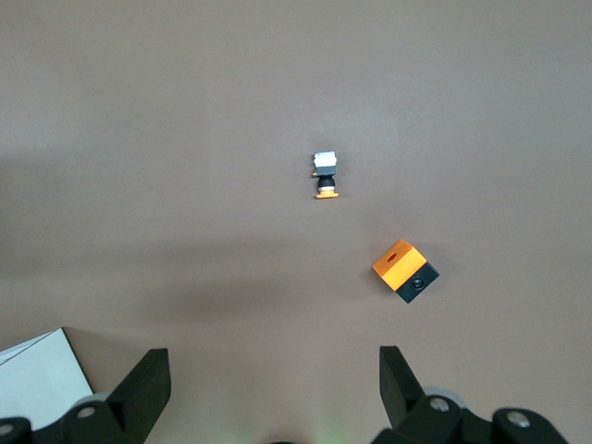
<question>50 inches: is the point at (349, 325) farther than that from the camera?</question>
<answer>no</answer>
<question>10 inches: is the point at (367, 268) farther than that from the camera?</question>
<answer>yes</answer>
<question>60 inches: is the point at (479, 257) farther than that from the camera?</question>
<answer>no</answer>
<question>10 inches: is the point at (240, 325) farther than that from the camera?</question>
<answer>yes</answer>
<question>20 inches: is the point at (484, 132) farther than that from the camera?</question>
<answer>yes</answer>
<question>10 inches: is the point at (76, 43) farther than that from the camera?</question>
<answer>yes</answer>
<question>Estimate depth: the point at (381, 207). No need to be exact. Write numbers in words.</question>
<answer>twenty-five inches</answer>
